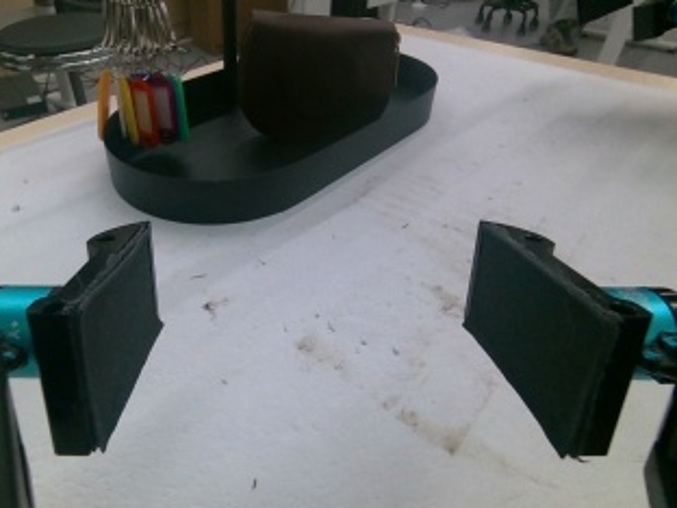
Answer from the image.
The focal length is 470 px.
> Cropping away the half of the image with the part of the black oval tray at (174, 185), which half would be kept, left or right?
right
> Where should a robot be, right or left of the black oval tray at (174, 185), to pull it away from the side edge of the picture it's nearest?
right
